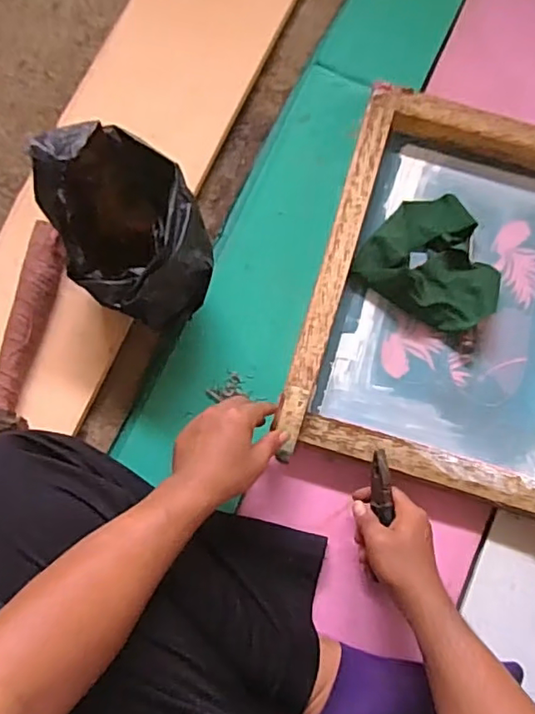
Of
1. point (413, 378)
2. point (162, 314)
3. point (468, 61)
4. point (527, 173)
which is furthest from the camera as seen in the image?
point (468, 61)

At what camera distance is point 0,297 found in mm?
707

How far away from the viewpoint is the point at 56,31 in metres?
0.849

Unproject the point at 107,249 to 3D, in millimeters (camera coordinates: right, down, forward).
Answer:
(-185, -116, 687)

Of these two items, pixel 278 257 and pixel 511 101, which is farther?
pixel 511 101

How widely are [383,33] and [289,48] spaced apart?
129mm

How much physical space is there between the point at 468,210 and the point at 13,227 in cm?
56.8

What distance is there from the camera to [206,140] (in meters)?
0.794

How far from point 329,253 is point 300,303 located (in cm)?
6.7

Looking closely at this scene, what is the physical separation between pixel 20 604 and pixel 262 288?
475 millimetres

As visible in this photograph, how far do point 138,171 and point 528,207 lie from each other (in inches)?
19.04

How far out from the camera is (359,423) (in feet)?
2.246

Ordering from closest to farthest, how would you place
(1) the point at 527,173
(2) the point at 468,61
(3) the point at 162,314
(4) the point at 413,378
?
(3) the point at 162,314
(4) the point at 413,378
(1) the point at 527,173
(2) the point at 468,61

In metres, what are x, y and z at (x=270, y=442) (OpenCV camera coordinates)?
(0.003, 0.093, 0.589)

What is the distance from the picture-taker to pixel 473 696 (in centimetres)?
42.6

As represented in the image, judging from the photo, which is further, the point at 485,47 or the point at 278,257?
the point at 485,47

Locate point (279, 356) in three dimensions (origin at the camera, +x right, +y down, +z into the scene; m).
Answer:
(0.013, 0.007, 0.718)

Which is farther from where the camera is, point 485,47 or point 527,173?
point 485,47

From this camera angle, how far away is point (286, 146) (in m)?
0.802

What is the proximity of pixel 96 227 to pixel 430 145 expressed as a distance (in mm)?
431

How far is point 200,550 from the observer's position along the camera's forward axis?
0.548m

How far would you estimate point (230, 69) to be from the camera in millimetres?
831

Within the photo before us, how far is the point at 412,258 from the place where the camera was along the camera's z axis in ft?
2.441
